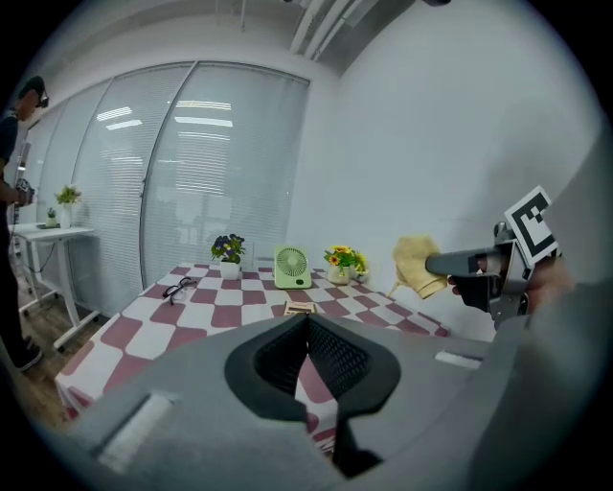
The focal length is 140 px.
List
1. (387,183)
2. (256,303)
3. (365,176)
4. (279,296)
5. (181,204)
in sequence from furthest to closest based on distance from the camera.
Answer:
(181,204) > (365,176) > (387,183) > (279,296) > (256,303)

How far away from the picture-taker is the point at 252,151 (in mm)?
888

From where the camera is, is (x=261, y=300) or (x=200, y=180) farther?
(x=200, y=180)

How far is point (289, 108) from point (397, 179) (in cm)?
105.8

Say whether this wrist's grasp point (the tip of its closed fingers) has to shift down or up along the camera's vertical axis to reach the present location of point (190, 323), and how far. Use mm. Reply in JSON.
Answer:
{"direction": "down", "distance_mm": 104}

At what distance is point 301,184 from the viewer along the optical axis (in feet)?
3.355

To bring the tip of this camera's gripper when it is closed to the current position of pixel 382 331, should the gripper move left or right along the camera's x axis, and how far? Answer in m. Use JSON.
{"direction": "right", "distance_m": 0.037}

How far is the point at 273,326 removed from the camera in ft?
0.279

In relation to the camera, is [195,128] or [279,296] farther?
[195,128]

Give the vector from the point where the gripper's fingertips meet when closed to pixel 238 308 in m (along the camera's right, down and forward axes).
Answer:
(-0.172, 0.102, 0.202)

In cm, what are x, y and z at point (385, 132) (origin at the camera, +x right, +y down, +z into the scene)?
(39.5, -55.3, 56.4)

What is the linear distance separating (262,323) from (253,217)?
962mm

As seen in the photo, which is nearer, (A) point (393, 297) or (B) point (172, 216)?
(A) point (393, 297)

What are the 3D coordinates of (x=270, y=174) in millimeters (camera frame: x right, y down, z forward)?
(-254, -495, 957)

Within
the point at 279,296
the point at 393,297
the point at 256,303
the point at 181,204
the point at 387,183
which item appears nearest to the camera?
the point at 256,303

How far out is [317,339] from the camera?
0.089 m

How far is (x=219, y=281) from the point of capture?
0.433 metres

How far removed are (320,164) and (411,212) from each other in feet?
2.716

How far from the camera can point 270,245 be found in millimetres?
961

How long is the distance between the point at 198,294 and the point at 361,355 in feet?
1.379

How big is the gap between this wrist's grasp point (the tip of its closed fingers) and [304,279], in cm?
39.4

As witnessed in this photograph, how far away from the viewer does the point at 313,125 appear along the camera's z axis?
989 millimetres

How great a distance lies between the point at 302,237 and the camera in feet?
3.541

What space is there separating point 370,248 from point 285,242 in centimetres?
60.6

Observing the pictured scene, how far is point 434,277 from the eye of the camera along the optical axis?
0.551 ft

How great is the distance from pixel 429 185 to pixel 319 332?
57.7 centimetres

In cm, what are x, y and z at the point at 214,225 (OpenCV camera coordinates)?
(-61.8, -11.9, 87.2)
